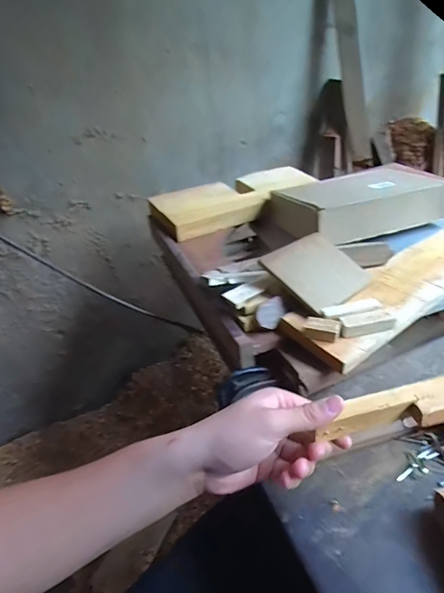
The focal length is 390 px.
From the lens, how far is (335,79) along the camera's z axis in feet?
3.378

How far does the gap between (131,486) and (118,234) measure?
2.804ft

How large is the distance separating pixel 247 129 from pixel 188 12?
29.2 centimetres

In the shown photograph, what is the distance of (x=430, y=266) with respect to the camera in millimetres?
567

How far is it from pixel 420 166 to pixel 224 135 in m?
0.635

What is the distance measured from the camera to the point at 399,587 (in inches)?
11.09

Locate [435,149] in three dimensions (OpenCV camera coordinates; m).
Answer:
(0.660, -0.450, 1.154)

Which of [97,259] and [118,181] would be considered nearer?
[118,181]

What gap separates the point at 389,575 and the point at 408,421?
148mm

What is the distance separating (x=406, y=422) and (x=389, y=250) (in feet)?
1.075

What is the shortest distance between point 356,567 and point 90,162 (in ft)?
2.946

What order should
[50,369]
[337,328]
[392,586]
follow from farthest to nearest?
1. [50,369]
2. [337,328]
3. [392,586]

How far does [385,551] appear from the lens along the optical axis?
30.3 centimetres

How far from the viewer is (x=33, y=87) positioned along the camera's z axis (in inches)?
27.49

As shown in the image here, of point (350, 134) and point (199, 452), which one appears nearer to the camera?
point (199, 452)

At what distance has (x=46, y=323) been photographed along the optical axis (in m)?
1.120

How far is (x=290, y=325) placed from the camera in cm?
48.2

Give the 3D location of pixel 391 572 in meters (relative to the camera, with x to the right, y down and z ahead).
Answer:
(0.136, 0.220, 0.290)

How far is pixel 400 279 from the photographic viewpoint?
0.547 metres

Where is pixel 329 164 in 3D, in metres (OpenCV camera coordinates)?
(0.321, -0.388, 1.131)

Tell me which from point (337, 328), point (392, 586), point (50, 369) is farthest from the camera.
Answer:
point (50, 369)

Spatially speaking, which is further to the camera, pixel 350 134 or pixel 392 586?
pixel 350 134

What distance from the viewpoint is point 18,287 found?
1.038 meters
